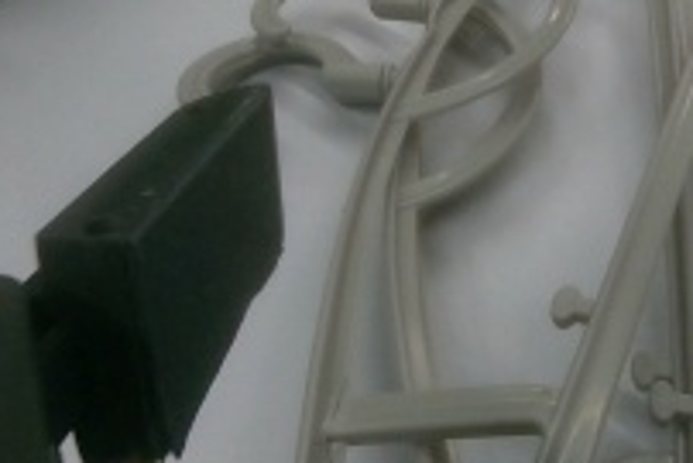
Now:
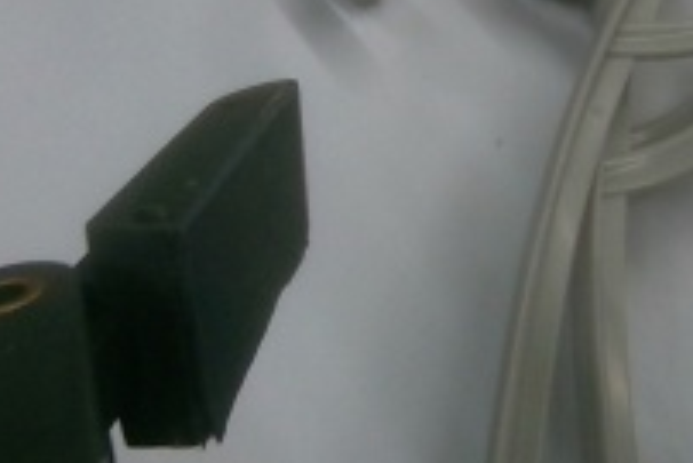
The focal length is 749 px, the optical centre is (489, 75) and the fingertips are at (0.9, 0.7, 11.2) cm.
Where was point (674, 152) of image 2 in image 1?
[448, 175]
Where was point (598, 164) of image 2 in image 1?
[391, 186]
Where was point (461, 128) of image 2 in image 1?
[312, 204]
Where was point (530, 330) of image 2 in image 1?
[340, 284]
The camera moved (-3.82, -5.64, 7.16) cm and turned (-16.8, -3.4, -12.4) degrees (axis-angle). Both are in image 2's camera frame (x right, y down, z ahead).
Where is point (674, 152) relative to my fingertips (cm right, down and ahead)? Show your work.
In image 1: (448, 175)
Lens distortion: small
Corrected for the turn = (448, 175) rotated by (16.8, 3.4, 12.4) degrees = (496, -51)
Disparity in y = -51 - 152 = -203 px
Pixels from centre = -51 - 75 = -126 px
Depth = (focal length × move down - pixels from centre × move ahead) / disparity = (749 × (-5.64) - (-126) × 7.16) / (-203) = (-4224.36 - (-902.16)) / (-203) = -3322.2 / (-203) = 16.4 cm
Right of the camera = (x - centre x) × depth / focal length = (674 - 489) × 16.4 / 749 = 4.1 cm
Down from the camera = (y - centre y) × depth / focal length = (152 - 75) × 16.4 / 749 = 1.7 cm
From the fingertips = (right, down, depth) - fingertips = (4.1, 1.7, 16.4) - (0.9, 0.7, 11.2) = (3.2, 1.0, 5.2) cm
Between the fingers? no
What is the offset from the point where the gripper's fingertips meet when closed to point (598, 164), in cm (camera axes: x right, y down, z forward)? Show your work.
In image 1: (391, 186)
Lens distortion: small
Corrected for the turn = (391, 186) rotated by (16.8, 3.4, 12.4) degrees = (438, -52)
Disparity in y = -52 - 164 = -216 px
Pixels from centre = -52 - 75 = -127 px
Depth = (focal length × move down - pixels from centre × move ahead) / disparity = (749 × (-5.64) - (-127) × 7.16) / (-216) = (-4224.36 - (-909.32)) / (-216) = -3315.04 / (-216) = 15.3 cm
Right of the camera = (x - centre x) × depth / focal length = (598 - 489) × 15.3 / 749 = 2.2 cm
Down from the camera = (y - centre y) × depth / focal length = (164 - 75) × 15.3 / 749 = 1.8 cm
From the fingertips = (right, down, depth) - fingertips = (2.2, 1.8, 15.3) - (0.9, 0.7, 11.2) = (1.3, 1.1, 4.1) cm
Between the fingers? no
